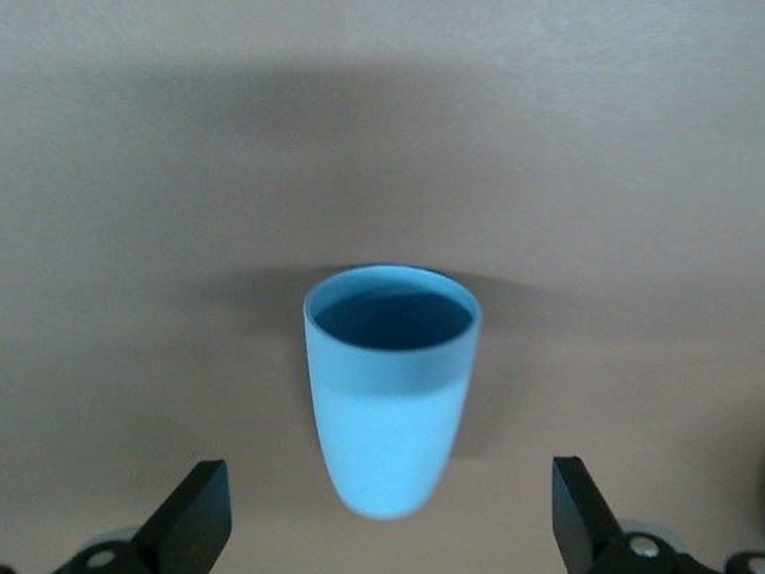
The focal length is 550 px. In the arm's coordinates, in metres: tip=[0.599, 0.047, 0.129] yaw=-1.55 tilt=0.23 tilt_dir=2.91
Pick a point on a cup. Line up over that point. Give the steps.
Cup: pixel (391, 329)
Going straight down, the gripper lands at: (408, 363)
Offset right in the picture ≈ -0.014 m
Offset up in the picture ≈ -0.011 m, after correcting for the viewing angle (in raw pixels, the point is above the landing spot)
Picture right, in the arm's axes = (cos(yaw), sin(yaw)) = (cos(-1.55), sin(-1.55)) = (0.021, -1.000)
Picture up, in the arm's axes = (-sin(yaw), cos(yaw)) = (1.000, 0.021)
Move = offset right × picture right + offset up × picture up = -0.014 × (0.021, -1.000) + (-0.011) × (1.000, 0.021) = (-0.011, 0.014) m
Goal = tip + move = (0.599, 0.047) + (-0.011, 0.014) = (0.588, 0.061) m
Distance to move = √((-0.011)² + 0.014²) = 0.018 m
Lined up before moving (within 0.02 m)? 0.018 < 0.02, so yes
